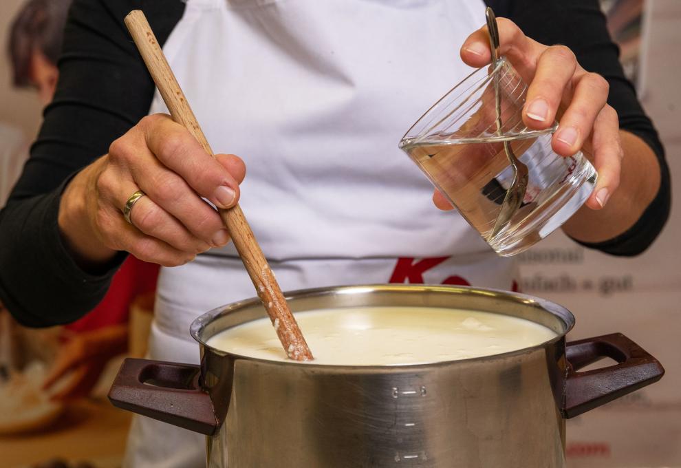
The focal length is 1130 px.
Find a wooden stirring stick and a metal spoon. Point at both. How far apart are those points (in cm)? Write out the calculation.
Wooden stirring stick: pixel (232, 213), depth: about 66.9 cm
Metal spoon: pixel (514, 162), depth: about 66.2 cm
Gap in the image plane: about 16.8 cm
Depth gap = 66.9 - 66.2 = 0.7 cm
Total distance = sqrt(gap in the image plane^2 + depth gap^2) = sqrt(16.8^2 + 0.7^2) = 16.8 cm
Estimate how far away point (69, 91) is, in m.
0.950
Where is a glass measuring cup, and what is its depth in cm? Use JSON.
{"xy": [488, 166], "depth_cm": 66.5}
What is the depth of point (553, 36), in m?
0.941
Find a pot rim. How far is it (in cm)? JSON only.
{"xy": [368, 289], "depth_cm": 77.3}
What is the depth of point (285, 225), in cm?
88.4
